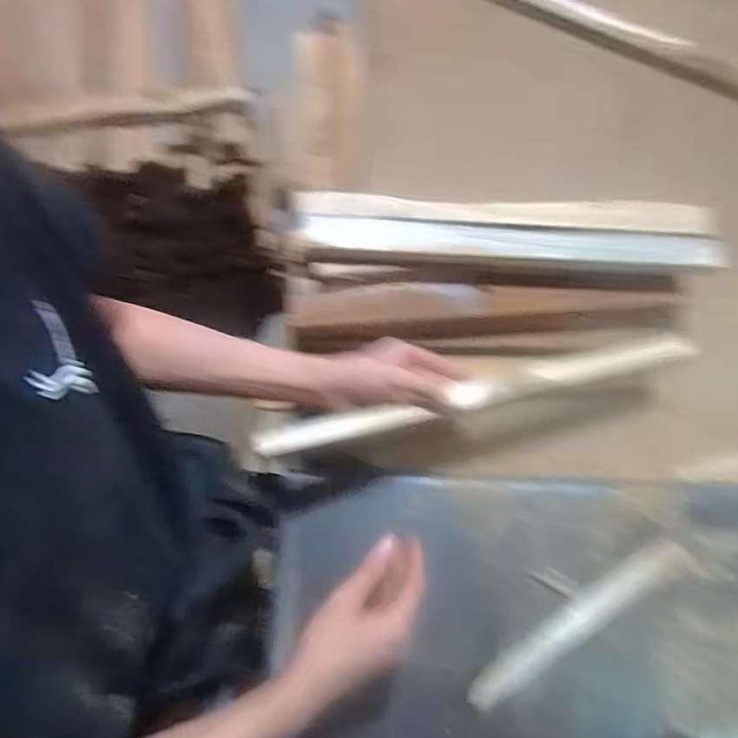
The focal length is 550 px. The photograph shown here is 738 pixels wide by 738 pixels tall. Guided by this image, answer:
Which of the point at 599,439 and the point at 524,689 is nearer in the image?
the point at 524,689

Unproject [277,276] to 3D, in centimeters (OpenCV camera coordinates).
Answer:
(-23.2, -23.4, 139.5)

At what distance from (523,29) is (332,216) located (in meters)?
0.536

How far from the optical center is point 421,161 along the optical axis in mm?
1021

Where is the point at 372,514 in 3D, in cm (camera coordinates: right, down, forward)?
(0.4, 16.4, 62.0)

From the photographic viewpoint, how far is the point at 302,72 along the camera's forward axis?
2.868 ft

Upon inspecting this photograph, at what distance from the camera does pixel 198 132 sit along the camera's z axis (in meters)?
0.862

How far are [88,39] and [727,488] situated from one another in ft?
3.809

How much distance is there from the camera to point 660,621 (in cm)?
59.7

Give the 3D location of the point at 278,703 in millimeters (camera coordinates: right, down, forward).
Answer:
(-67, 248, 409)

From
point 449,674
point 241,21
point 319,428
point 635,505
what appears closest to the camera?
point 319,428

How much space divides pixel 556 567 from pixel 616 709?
0.479 feet

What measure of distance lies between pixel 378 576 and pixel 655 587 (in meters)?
0.344

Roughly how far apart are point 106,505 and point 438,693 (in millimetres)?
432

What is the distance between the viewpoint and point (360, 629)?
449 millimetres

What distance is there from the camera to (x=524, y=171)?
1004mm

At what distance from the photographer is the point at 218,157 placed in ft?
2.840

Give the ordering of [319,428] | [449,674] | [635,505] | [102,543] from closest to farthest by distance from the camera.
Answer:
[102,543] < [319,428] < [449,674] < [635,505]

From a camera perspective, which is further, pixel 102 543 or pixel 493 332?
pixel 493 332

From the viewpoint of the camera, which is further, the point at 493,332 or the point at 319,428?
the point at 493,332

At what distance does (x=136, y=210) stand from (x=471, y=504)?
0.728 metres

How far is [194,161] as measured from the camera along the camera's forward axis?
2.837 ft

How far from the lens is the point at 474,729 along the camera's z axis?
1.846ft
